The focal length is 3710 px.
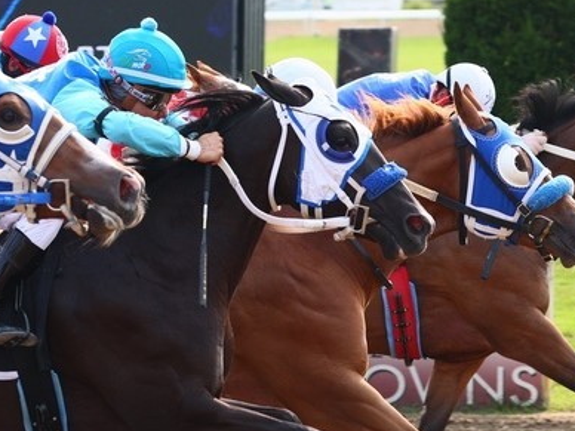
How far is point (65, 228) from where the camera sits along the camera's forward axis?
10124 mm

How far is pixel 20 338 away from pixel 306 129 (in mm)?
999

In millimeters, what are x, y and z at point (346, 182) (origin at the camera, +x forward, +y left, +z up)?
(10088, -159, 89)

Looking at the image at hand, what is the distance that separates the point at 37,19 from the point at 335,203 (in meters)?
2.56

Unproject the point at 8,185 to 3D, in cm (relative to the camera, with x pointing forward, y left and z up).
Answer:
(863, 65, 7)

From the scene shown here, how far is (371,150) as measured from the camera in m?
10.2

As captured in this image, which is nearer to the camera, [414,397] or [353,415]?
[353,415]

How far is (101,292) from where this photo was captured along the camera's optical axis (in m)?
9.91

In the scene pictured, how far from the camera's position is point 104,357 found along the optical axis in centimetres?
984

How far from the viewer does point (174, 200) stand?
33.2ft

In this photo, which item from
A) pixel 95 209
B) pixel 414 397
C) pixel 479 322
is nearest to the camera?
pixel 95 209

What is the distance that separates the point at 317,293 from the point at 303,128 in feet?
3.90

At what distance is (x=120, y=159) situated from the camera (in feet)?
33.7

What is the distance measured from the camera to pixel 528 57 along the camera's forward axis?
34933 millimetres

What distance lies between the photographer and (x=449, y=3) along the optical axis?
3528 cm

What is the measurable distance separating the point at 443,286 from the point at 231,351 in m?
2.92

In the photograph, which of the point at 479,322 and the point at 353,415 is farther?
the point at 479,322

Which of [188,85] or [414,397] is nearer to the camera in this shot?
[188,85]

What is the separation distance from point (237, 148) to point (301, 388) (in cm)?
111

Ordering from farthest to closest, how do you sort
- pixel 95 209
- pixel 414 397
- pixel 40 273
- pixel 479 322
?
pixel 414 397 > pixel 479 322 > pixel 40 273 > pixel 95 209

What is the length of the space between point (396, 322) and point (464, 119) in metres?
1.75

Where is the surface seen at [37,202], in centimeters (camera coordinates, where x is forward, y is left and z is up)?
(858, 58, 3)

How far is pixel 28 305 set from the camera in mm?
10020
